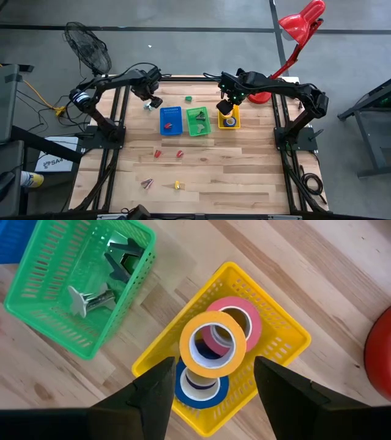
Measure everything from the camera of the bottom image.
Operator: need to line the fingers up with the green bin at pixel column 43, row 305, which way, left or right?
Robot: Left.
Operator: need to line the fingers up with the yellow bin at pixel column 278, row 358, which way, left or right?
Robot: Right.
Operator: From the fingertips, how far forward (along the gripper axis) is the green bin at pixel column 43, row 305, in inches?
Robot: 5.6 inches.
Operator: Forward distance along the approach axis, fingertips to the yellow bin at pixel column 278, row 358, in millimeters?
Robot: 89 millimeters.
